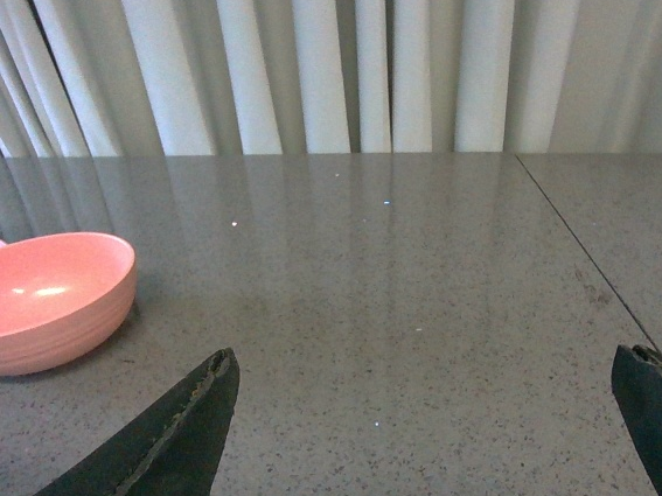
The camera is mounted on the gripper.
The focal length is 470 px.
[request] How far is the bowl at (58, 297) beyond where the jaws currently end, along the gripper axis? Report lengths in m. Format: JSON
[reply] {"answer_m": 0.241}
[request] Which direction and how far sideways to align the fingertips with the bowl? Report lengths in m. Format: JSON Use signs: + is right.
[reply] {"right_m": -0.275}
